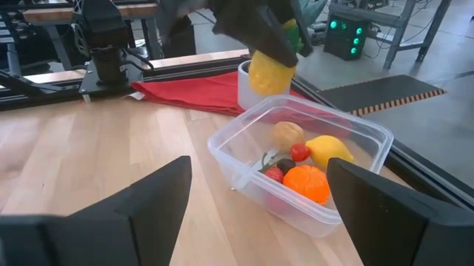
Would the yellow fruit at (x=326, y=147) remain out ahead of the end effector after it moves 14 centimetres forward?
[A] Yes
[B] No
[A]
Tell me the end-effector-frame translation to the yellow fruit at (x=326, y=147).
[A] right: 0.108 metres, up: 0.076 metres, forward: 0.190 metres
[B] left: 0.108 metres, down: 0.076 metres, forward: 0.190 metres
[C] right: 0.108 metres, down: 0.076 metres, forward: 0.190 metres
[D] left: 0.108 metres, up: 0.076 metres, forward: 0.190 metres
[C]
